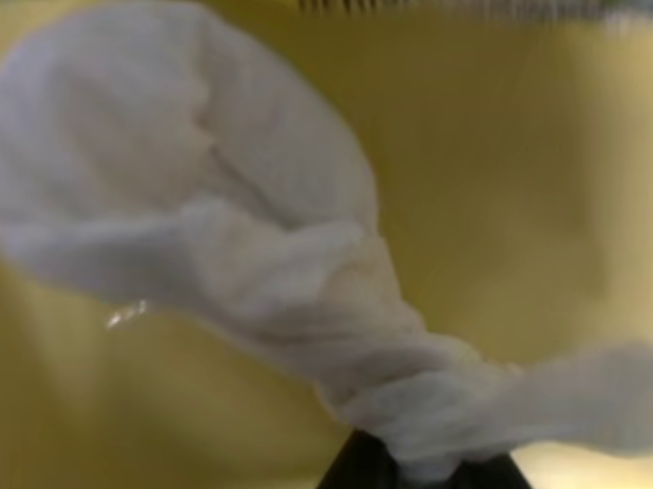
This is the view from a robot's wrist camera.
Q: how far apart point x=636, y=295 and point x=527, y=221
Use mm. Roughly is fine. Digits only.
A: 21
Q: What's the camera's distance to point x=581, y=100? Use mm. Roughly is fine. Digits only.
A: 89
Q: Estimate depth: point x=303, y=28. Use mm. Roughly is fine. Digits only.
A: 91
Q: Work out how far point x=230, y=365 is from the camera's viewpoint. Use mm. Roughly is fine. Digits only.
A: 99
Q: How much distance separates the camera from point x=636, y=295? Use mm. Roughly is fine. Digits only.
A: 93
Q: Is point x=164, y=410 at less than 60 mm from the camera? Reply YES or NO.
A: NO
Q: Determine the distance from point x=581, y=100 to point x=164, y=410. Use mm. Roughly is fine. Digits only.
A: 77
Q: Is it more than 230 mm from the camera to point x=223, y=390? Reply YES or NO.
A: NO
